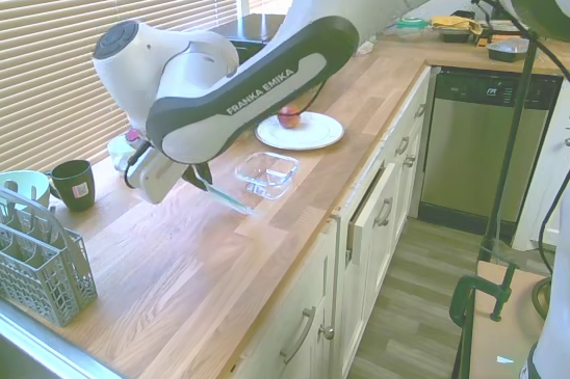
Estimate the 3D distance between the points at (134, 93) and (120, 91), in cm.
1.8
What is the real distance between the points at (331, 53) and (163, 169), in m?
0.35
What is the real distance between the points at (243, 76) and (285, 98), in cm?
4.9
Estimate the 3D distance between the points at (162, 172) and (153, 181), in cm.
2.1
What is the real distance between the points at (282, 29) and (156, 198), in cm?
35.6
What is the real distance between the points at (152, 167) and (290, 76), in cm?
29.4
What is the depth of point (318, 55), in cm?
38.7
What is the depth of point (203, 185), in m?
0.74
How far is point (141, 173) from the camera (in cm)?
59.7
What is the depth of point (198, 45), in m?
0.51
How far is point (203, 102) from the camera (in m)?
0.43
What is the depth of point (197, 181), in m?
0.72
